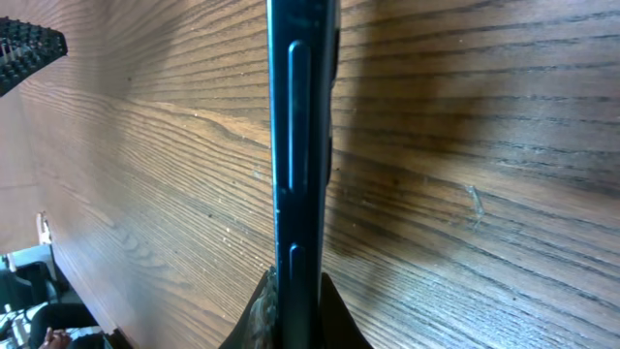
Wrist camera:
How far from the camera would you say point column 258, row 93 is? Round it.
0.18 meters.
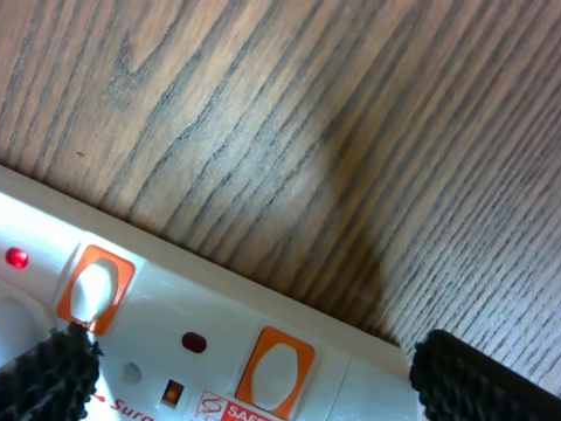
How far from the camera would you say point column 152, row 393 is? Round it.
0.10 meters.
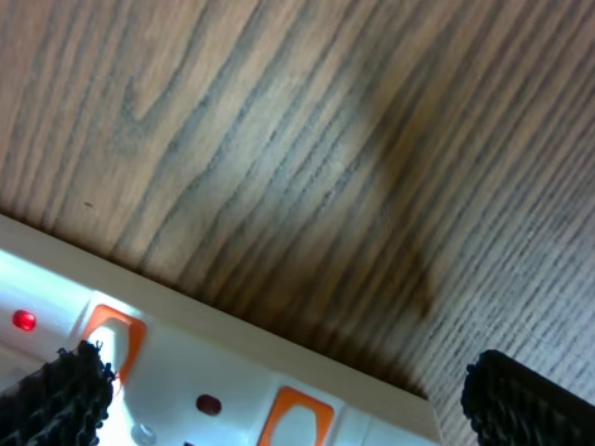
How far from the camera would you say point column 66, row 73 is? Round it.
0.12 meters.
